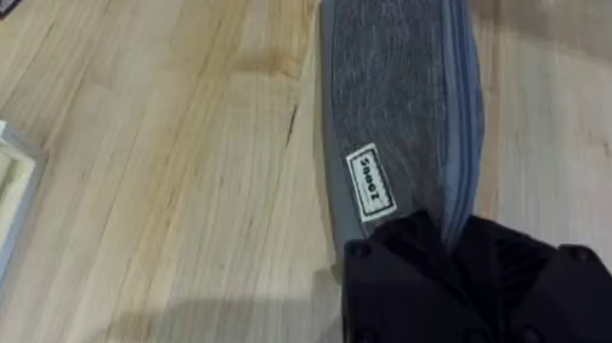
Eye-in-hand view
**What's nearer the camera in this picture, the surface at 128,5 or the surface at 582,204?**
the surface at 582,204

**need distance the surface at 128,5 to the surface at 95,187**
13.5 centimetres

**Give me the depth of the surface at 319,113.**
28.9 centimetres

**Does the surface at 239,81 fall at a range of less than 60 centimetres from the camera?**
yes

**Tell me the distance from the viewpoint to the surface at 265,286.**
24.6 centimetres

**Let me know the depth of the surface at 136,319.**
23.9 centimetres

